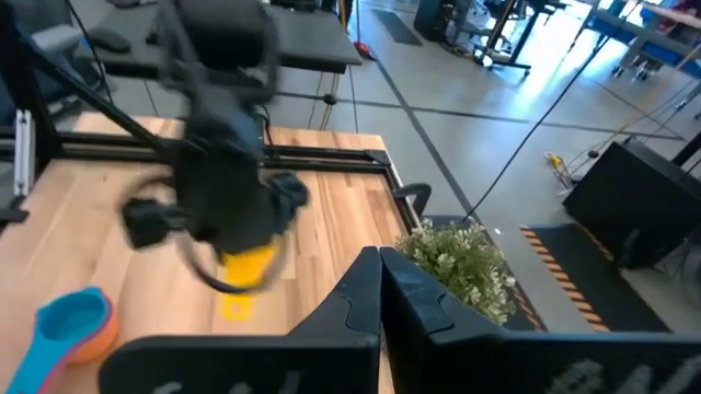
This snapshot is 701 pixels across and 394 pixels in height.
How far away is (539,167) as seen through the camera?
2.98 m

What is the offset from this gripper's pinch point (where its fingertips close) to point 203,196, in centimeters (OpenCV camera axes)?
(-10.9, -2.0, 13.3)

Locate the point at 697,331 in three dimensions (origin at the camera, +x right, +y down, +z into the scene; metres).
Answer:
(1.915, 0.723, 1.936)

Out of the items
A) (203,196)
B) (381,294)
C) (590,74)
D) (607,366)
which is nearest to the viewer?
(607,366)

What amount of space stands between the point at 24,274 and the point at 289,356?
0.70 meters

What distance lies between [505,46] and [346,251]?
5396 millimetres

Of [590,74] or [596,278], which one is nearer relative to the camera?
[596,278]

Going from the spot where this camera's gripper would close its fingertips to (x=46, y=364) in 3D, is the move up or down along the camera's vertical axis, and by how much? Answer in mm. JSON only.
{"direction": "down", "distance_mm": 172}

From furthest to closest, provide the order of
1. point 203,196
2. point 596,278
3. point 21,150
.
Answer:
point 596,278 → point 21,150 → point 203,196

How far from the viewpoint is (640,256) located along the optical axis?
2195 millimetres

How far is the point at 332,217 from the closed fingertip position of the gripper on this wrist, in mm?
660

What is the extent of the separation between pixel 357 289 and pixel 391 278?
0.040 ft

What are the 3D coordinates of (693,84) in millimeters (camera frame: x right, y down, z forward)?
(5093, -1685, 5192)

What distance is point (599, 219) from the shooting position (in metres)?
2.34

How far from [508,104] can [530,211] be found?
76.33 inches

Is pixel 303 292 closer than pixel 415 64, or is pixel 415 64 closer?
pixel 303 292

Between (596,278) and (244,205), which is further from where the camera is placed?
(596,278)

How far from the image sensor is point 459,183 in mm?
2562

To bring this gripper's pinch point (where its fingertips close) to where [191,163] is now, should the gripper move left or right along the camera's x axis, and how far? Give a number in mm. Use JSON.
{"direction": "left", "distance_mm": 111}

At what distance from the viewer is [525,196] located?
8.579 ft

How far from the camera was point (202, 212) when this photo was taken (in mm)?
249

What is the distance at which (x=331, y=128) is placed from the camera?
2755mm

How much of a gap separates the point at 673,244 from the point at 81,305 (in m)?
2.81

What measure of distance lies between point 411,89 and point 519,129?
1.16m

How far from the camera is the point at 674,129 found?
4258mm

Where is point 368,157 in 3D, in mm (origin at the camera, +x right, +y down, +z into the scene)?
(54, -111, 939)

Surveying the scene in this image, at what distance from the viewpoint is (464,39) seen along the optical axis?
17.394 feet
